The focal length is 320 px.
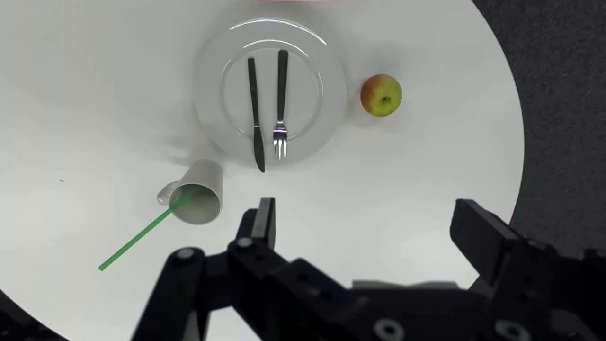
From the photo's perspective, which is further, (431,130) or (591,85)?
(591,85)

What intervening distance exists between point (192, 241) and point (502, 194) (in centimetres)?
67.8

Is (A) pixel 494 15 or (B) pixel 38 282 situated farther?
(A) pixel 494 15

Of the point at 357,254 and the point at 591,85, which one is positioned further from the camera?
the point at 591,85

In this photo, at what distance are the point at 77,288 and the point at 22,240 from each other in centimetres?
16.6

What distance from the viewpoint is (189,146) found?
23.68 inches

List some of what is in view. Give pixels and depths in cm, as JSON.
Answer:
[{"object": "knife", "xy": [254, 104], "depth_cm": 56.1}, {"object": "apple", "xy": [380, 96], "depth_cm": 51.9}]

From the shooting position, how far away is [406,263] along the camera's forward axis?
0.779m

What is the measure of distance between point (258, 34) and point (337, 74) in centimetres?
14.4

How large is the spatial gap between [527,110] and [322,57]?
128.2 cm

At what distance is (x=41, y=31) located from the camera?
19.56 inches

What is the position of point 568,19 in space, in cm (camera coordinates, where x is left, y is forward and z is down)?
(-102.3, 122.9, -57.2)

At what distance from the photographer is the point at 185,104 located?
563 mm

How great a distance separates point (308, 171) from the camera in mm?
642

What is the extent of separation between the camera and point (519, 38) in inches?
49.35

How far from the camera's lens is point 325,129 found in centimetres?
59.3

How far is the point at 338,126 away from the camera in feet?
1.938

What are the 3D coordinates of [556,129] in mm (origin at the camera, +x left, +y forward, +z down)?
(-1148, 1441, -182)
